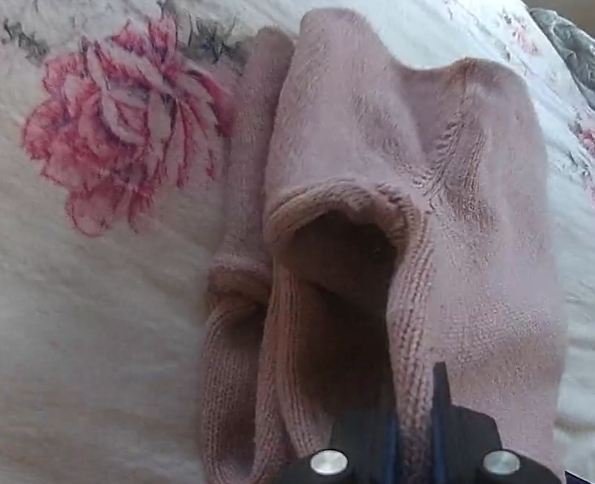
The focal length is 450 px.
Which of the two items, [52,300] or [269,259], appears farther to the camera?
[269,259]

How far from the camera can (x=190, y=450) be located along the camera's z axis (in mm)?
145

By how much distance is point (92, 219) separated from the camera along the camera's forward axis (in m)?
0.167

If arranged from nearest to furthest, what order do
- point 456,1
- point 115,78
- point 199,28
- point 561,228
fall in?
1. point 115,78
2. point 199,28
3. point 561,228
4. point 456,1

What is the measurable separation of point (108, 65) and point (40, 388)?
14.4 cm

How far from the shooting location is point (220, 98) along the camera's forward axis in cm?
22.7

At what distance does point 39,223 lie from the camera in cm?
15.3

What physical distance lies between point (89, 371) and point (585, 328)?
41.7 centimetres

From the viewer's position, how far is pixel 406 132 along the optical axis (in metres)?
0.211

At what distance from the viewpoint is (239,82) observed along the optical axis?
0.781 ft

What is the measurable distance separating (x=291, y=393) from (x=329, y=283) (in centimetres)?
3.9

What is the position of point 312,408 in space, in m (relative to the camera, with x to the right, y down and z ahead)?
(0.003, 0.052, 0.136)

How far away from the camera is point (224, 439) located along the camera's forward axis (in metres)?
0.150

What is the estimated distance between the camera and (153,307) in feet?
0.545

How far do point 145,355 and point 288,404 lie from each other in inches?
2.27

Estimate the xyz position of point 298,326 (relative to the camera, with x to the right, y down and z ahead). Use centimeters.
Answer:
(0.0, 2.8, 14.8)

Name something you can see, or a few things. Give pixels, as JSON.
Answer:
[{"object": "floral bedspread", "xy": [10, 301]}, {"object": "small pink knitted sweater", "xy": [411, 199]}]
